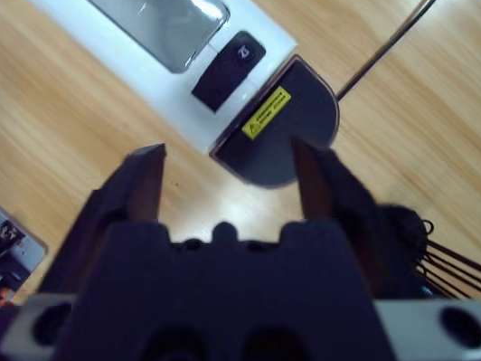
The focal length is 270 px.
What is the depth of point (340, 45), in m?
0.368
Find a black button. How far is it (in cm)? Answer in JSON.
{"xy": [230, 69], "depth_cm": 15.6}
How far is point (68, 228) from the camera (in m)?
0.391
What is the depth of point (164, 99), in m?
0.177
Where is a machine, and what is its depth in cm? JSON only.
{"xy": [108, 11], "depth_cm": 15.8}
